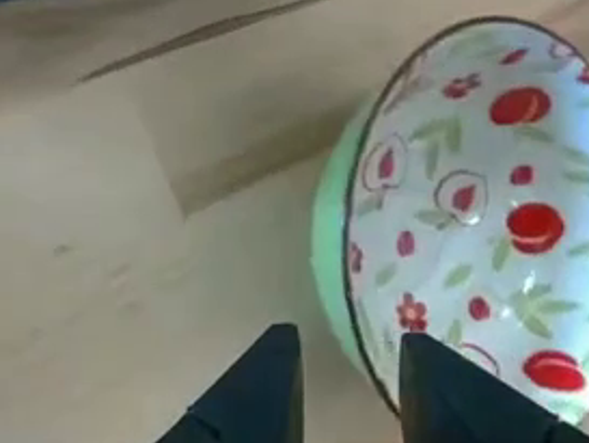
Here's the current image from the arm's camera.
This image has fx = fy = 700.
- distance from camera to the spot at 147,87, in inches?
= 7.6
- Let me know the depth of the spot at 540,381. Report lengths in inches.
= 8.4
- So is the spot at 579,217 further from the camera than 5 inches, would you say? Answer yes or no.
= Yes
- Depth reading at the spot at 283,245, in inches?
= 8.5
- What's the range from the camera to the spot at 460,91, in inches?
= 8.5
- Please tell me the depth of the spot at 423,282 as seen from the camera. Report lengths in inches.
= 9.2
